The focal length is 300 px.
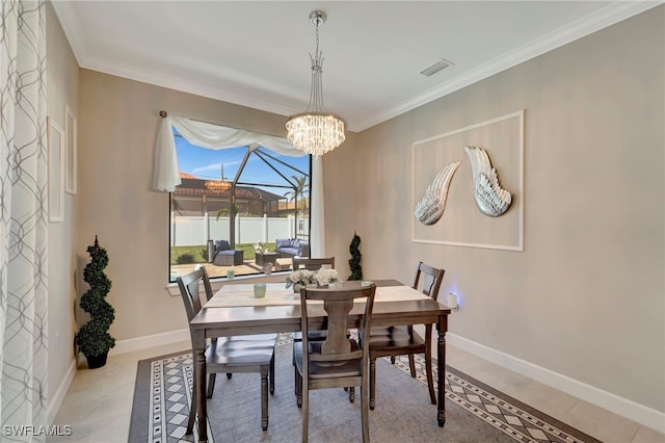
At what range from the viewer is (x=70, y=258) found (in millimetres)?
2633

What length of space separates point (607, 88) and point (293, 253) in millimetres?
3822

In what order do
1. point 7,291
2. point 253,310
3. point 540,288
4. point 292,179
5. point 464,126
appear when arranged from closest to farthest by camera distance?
point 7,291
point 253,310
point 540,288
point 464,126
point 292,179

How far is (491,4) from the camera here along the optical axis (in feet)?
7.25

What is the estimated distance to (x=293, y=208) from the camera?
15.3 feet

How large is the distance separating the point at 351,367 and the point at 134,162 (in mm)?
3030

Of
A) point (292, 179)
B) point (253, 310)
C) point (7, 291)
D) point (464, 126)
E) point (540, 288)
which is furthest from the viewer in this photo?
point (292, 179)

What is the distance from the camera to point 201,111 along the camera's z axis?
11.8ft

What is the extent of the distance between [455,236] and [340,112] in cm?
241

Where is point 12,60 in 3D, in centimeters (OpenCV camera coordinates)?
(-136, -68, 128)

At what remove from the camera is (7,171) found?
49.5 inches

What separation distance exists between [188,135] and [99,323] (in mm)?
2106

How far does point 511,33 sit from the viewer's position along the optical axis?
2.54m

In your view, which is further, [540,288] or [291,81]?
[291,81]

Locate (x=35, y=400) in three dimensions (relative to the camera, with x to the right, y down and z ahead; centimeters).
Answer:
(-150, 91, 152)

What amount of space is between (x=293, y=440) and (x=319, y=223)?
2925mm

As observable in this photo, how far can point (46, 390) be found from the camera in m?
1.57

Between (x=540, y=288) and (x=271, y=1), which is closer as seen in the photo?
(x=271, y=1)

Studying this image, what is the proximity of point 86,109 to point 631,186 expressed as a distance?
4.71 metres

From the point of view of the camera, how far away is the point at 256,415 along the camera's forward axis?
2.13 meters

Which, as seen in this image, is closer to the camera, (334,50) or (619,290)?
(619,290)

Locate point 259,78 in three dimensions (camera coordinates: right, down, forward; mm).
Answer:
(-817, -1593, 3359)

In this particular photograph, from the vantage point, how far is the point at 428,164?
3707mm
